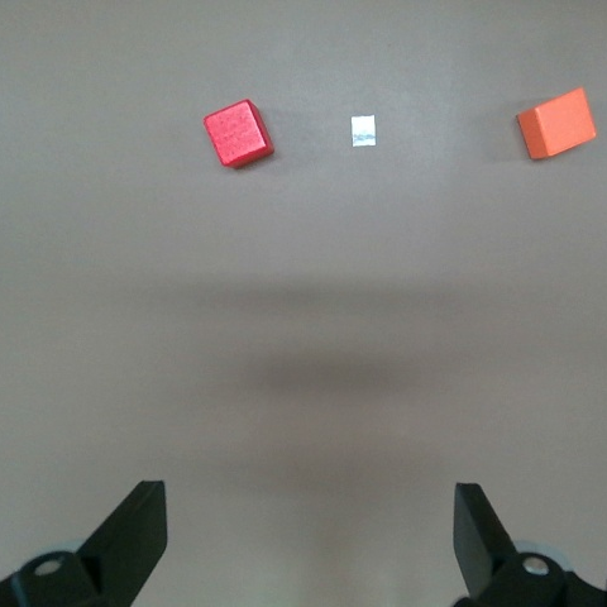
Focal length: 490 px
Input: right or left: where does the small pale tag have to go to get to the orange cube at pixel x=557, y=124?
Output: right
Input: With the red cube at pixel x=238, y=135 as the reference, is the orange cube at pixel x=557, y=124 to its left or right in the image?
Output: right
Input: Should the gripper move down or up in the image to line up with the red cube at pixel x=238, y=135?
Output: up
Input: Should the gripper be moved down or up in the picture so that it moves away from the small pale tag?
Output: down
